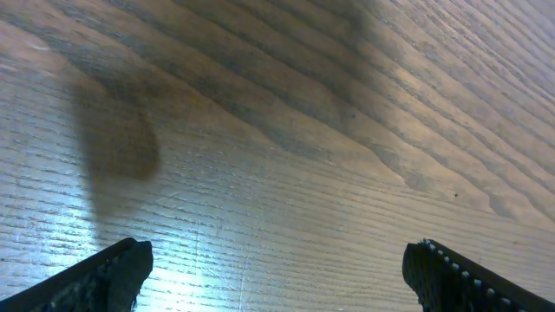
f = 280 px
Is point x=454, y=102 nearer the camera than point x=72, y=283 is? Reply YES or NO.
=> NO
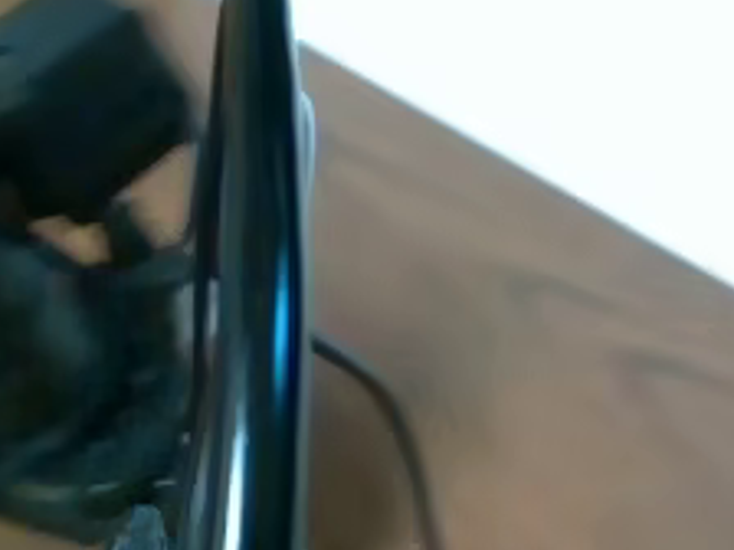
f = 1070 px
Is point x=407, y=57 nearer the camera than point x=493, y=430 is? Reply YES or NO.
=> NO
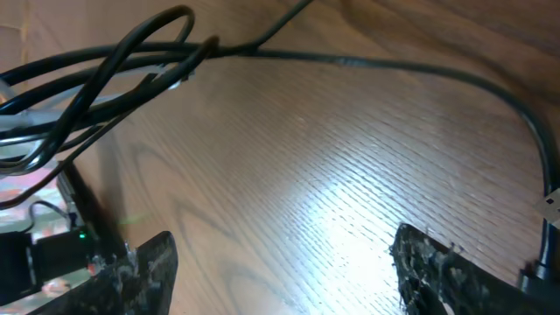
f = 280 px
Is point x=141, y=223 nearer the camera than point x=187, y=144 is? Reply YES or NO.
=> NO
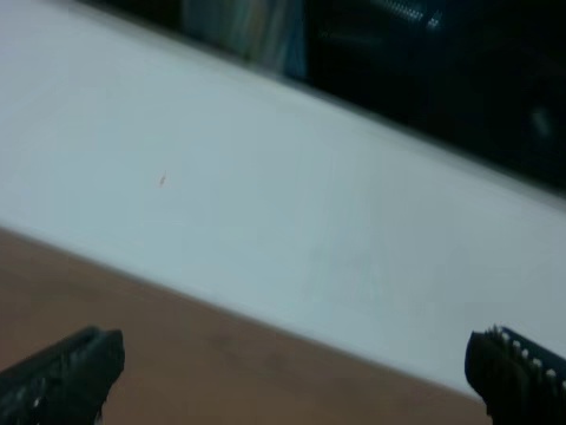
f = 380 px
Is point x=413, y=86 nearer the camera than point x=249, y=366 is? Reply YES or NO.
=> NO
